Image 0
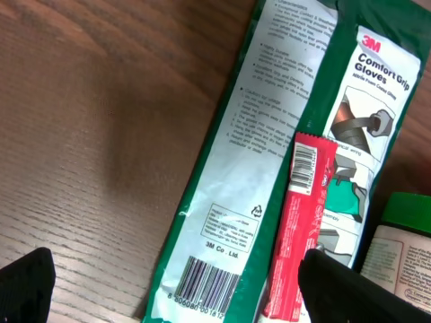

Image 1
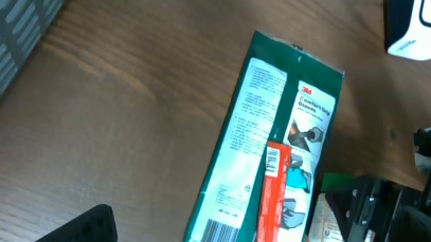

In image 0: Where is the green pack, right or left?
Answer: right
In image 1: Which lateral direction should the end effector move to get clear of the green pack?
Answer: left
